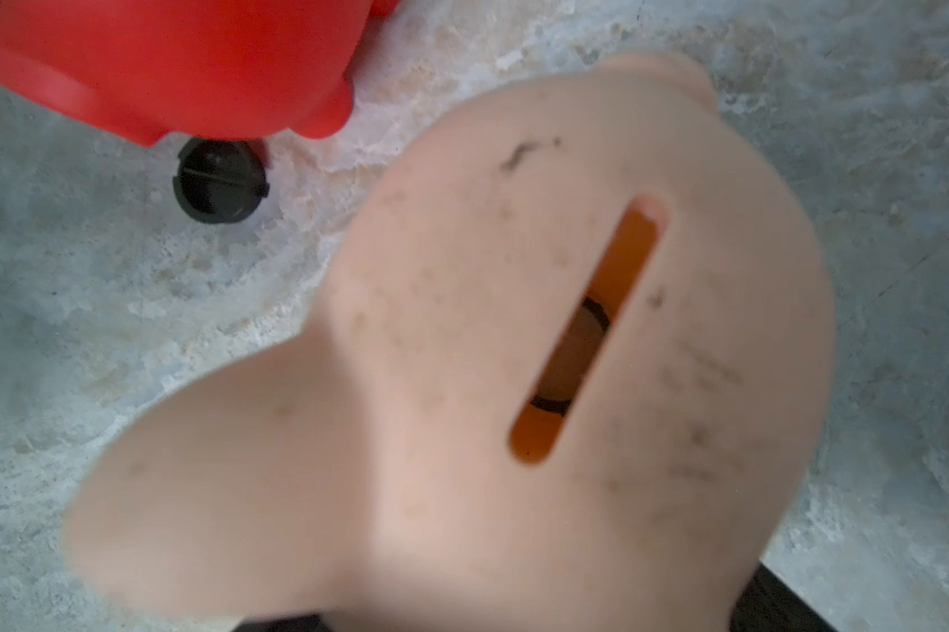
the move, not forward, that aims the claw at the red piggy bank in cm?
Left: 7.8 cm; up: 10.1 cm
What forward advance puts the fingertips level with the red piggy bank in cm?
Approximately 4.8 cm
